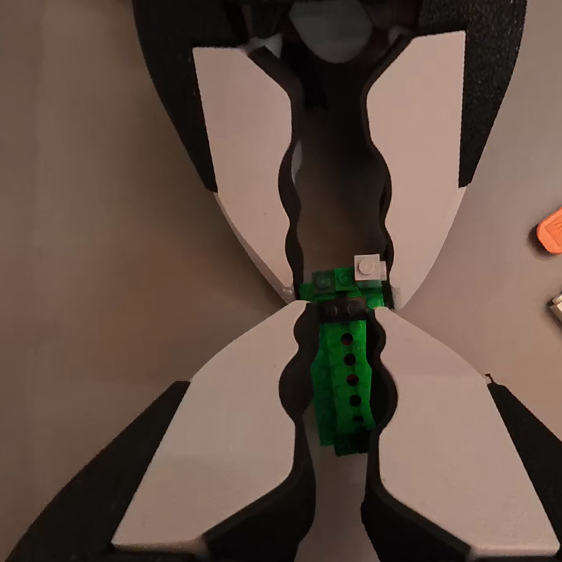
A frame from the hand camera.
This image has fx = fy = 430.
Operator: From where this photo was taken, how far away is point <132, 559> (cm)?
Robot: 5.9
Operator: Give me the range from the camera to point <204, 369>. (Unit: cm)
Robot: 9.9
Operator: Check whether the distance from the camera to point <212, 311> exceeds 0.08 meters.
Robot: yes
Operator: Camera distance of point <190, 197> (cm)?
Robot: 20.3
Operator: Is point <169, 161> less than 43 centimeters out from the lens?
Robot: yes
